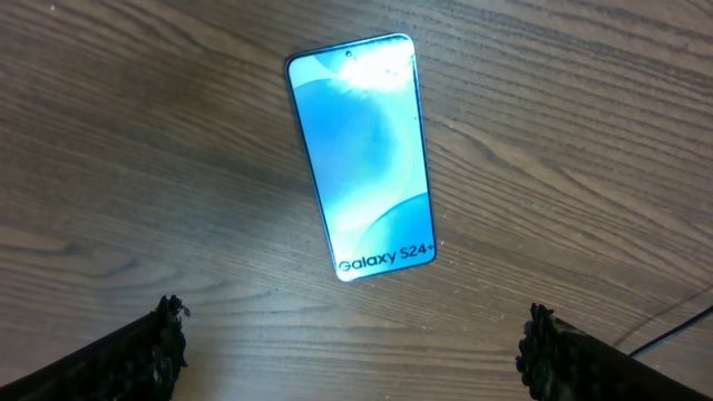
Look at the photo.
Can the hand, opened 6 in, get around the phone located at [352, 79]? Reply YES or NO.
YES.
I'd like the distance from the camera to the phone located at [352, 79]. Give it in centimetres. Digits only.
21.1
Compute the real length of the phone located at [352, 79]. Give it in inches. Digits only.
6.1
